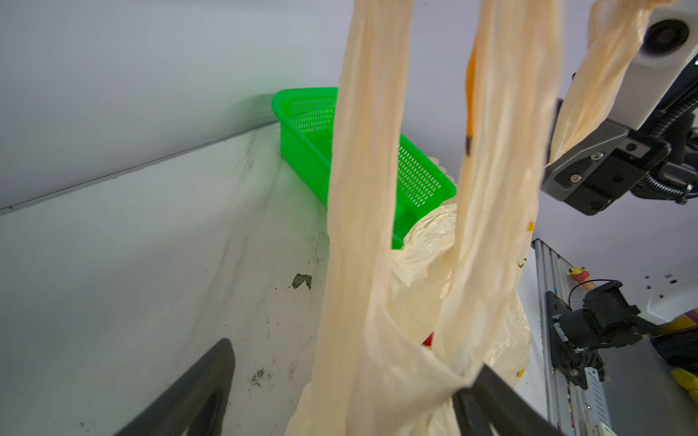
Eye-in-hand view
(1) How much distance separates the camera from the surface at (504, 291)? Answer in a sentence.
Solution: The distance between the lens and the surface at (504, 291) is 7.4 centimeters.
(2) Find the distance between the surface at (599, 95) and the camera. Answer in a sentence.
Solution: Seen from the camera, the surface at (599, 95) lies at a depth of 15.0 centimeters.
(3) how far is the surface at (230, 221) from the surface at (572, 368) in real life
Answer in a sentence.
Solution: Measured point to point, the surface at (572, 368) and the surface at (230, 221) are 68.6 centimeters apart.
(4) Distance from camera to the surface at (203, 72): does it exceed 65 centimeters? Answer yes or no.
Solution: No
